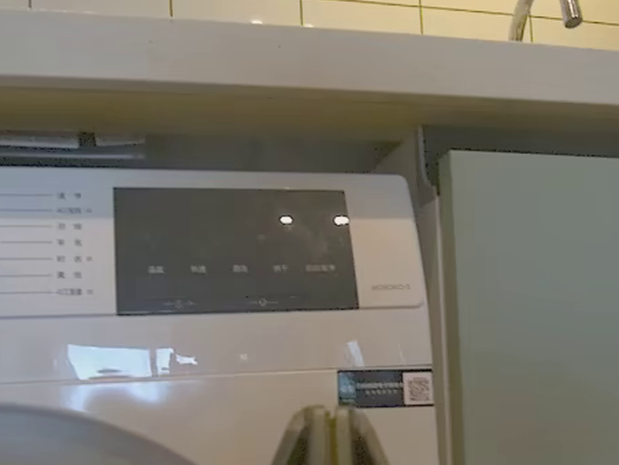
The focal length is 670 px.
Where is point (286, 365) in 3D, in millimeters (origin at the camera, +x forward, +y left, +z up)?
(387, 12, -78)

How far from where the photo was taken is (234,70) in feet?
1.326

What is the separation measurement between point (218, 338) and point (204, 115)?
0.459 ft

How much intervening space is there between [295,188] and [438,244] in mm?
98

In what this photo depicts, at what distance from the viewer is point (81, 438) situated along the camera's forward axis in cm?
35.8

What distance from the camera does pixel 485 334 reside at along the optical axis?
1.369 feet

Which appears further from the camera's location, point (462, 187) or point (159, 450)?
point (462, 187)

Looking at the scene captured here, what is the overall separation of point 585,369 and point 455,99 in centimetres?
19.3

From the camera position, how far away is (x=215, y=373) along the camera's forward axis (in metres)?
0.378

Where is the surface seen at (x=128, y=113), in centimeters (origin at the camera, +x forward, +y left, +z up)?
(41.9, 10.8, 7.0)

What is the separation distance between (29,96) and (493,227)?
288 millimetres

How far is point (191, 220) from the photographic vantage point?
15.80 inches

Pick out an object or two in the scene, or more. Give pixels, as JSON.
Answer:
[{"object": "chrome tap", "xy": [518, 19]}]

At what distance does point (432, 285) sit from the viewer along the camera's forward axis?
42.9 cm

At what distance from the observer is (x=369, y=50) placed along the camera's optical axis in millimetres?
425

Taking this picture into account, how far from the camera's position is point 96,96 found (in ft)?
1.313
